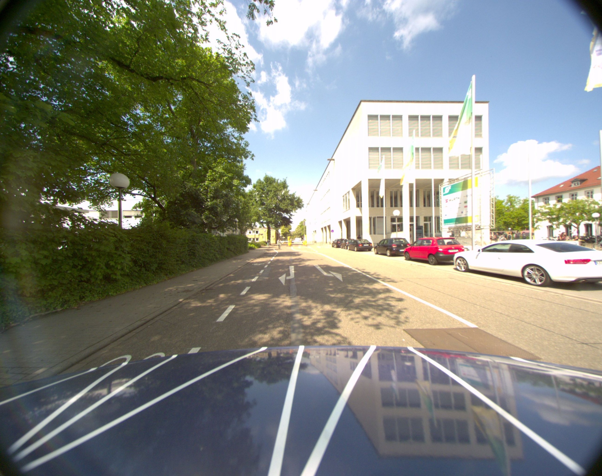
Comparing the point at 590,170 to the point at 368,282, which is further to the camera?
the point at 590,170

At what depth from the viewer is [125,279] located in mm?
6699

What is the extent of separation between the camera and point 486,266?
797 cm

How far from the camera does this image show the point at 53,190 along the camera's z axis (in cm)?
495

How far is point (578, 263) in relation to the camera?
18.5ft

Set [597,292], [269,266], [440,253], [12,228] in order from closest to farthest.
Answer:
[12,228], [597,292], [440,253], [269,266]

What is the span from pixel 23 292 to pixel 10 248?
92cm

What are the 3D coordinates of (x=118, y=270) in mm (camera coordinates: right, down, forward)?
(-5411, 887, 6213)

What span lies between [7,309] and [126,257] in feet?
9.54

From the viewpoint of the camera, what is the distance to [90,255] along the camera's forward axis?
5.33 metres

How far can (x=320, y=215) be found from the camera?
64976 millimetres

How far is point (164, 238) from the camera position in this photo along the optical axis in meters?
8.40

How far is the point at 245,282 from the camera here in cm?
864

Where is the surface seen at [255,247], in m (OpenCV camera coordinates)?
(-7.77, 1.18, 35.42)

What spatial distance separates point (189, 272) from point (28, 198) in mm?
6878

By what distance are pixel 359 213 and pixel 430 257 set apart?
71.0 feet

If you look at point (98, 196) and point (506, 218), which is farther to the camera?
point (506, 218)

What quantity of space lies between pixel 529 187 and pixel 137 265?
34693 millimetres

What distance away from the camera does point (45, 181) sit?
450cm

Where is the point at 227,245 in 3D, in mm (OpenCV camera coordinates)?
(-5934, 431, 16789)

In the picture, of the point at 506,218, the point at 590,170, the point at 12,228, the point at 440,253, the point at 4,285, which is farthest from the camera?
the point at 506,218

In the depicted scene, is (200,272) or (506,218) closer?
(200,272)

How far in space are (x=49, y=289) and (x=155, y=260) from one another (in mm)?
3378
